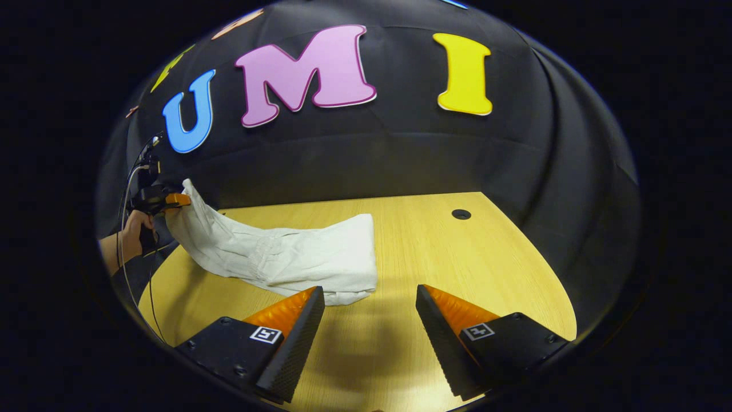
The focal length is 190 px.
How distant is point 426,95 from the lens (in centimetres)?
35.4

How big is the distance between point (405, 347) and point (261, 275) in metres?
0.32

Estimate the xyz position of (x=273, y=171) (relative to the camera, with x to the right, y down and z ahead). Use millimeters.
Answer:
(-287, -137, 498)

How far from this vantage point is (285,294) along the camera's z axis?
0.28 metres

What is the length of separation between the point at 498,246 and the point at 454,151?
0.32m

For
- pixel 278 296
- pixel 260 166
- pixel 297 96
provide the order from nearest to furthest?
pixel 278 296, pixel 297 96, pixel 260 166

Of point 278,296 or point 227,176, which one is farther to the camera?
point 227,176

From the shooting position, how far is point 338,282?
272 mm

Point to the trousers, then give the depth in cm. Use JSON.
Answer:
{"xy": [286, 254], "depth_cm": 37.9}

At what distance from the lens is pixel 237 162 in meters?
0.46

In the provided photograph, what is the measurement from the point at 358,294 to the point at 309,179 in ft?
1.33

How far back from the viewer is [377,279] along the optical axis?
0.29 m

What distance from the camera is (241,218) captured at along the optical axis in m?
0.55

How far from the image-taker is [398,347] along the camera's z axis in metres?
0.18

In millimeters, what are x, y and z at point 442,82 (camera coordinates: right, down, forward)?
(192, -367, 323)

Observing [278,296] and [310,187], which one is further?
[310,187]

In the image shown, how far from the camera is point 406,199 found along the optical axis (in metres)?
0.57

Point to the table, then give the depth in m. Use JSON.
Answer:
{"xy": [468, 268], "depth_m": 0.295}

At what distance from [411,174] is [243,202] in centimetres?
61.2
